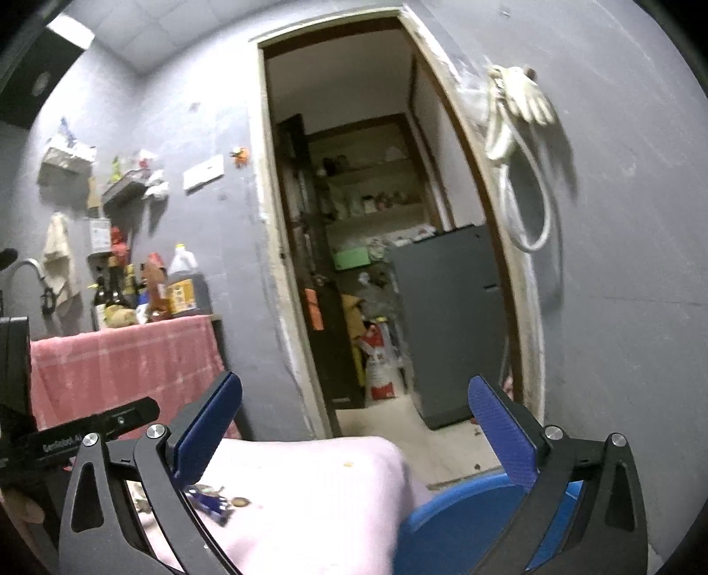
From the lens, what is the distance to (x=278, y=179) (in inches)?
33.28

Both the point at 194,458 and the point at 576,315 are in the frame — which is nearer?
the point at 194,458

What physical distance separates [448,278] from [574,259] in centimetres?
56.4

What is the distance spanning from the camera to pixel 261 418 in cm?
78.9

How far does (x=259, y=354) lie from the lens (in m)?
0.789

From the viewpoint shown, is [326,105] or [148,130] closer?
[148,130]

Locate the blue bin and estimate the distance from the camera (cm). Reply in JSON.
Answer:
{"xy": [460, 509], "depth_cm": 26.3}

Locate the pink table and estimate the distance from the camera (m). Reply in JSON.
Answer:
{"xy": [310, 487], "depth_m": 0.254}

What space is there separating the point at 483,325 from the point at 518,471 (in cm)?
113.2

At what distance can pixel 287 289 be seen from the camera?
78.4 cm

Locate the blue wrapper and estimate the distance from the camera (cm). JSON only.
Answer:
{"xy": [213, 502], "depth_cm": 19.9}

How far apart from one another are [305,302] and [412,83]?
172.4 centimetres

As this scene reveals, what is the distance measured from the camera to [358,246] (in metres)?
2.033

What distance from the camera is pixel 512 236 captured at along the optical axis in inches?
23.12

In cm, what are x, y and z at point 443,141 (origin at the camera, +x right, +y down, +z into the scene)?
(56.9, -94.5, 141.3)

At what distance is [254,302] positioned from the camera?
2.587ft

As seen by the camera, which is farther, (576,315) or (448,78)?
(448,78)

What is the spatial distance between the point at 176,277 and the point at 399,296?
2.822 feet

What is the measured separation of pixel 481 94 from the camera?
0.573m

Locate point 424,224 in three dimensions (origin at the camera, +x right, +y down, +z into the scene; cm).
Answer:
(55.6, -53.4, 197.7)

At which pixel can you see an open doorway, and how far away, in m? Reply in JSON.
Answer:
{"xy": [376, 221], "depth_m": 2.022}
